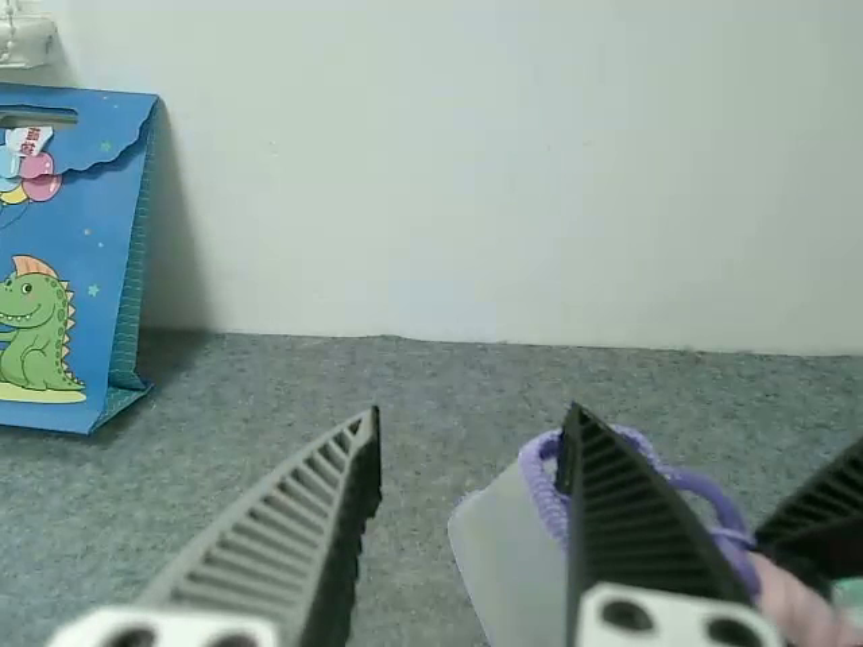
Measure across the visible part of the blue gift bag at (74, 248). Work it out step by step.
Physical span ≈ 25.5 cm
Opposite edges: (69, 431), (79, 89)
Span in pixels = √((79 - 69)² + (431 - 89)²) = 342 px
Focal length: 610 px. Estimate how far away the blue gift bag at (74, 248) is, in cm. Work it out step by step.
Distance = focal length × physical span / span in pixels = 610 × 25.5 / 342 = 45.5 cm
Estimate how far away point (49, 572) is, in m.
0.354
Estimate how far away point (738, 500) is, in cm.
39.3
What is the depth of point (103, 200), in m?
0.451
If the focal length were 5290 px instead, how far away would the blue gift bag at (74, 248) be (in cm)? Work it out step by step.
Distance = focal length × physical span / span in pixels = 5290 × 25.5 / 342 = 394.4 cm
